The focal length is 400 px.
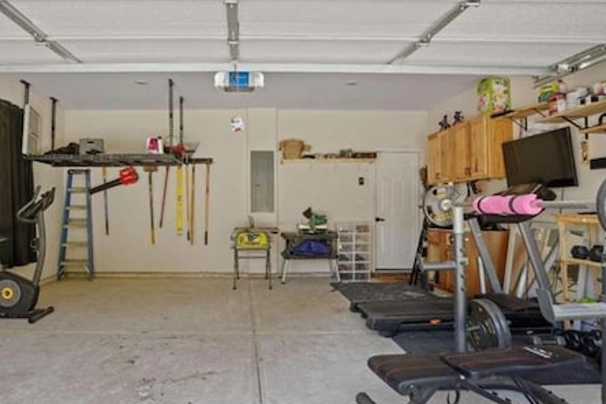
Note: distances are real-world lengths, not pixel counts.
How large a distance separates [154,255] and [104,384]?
4.07 m

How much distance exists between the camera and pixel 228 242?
21.8ft

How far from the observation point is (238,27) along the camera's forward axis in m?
2.76

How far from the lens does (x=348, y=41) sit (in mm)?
3094

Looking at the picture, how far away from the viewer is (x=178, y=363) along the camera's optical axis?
118 inches

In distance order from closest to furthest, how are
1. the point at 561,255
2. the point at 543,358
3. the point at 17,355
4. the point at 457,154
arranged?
1. the point at 543,358
2. the point at 17,355
3. the point at 561,255
4. the point at 457,154

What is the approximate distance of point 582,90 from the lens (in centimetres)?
399

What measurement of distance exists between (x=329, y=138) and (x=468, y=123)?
7.27 ft

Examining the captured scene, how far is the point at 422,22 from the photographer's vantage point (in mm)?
2850

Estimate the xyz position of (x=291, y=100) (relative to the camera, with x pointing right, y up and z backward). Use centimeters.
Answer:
(-22, 157, -622)

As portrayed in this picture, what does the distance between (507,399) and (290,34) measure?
2.80 metres

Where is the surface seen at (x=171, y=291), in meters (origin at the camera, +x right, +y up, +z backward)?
(-1.92, -1.29, -5.52)

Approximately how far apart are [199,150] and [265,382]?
4.67m

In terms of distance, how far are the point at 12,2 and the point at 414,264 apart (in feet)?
20.3

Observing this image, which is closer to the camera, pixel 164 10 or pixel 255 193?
pixel 164 10

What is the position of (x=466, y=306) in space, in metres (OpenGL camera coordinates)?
(1.14, -0.75, -3.01)

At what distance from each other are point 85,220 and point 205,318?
11.4ft

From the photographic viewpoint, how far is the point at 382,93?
5.96m

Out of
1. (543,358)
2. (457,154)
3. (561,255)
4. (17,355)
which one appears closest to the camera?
(543,358)

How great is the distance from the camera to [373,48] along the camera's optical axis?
3283 millimetres

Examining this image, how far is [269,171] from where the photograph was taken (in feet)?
22.2

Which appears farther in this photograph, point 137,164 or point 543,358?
point 137,164
